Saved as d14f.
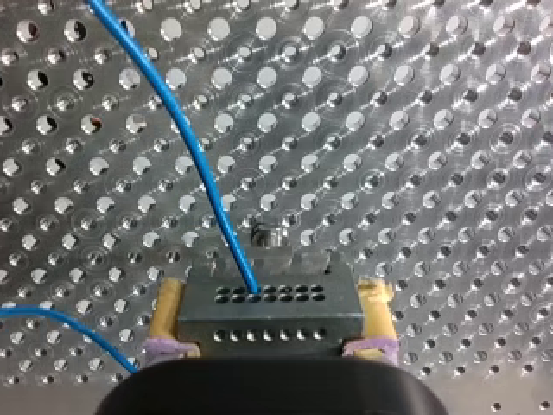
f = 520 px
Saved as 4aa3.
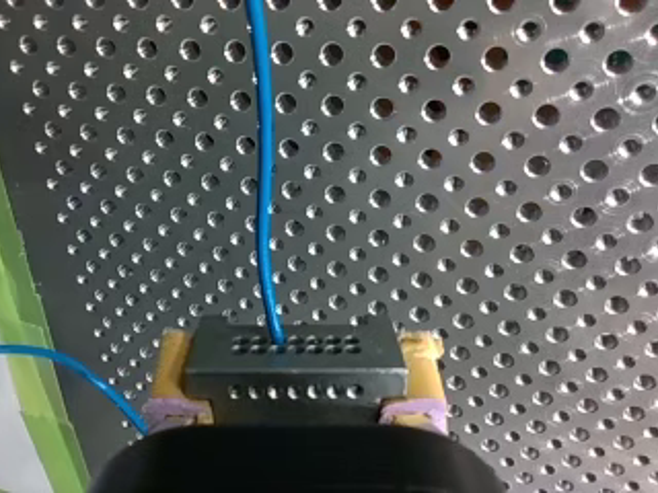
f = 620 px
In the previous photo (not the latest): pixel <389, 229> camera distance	0.266 metres.
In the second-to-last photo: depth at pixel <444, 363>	0.303 metres.
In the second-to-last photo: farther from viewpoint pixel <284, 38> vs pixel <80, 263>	Pixel <80, 263>.
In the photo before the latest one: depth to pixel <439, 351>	0.300 metres.
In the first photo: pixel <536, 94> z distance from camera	0.238 metres.
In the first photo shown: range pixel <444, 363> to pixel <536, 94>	0.157 metres.
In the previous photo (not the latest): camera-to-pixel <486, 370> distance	0.307 metres.
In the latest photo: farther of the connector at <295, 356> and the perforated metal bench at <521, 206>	The perforated metal bench.
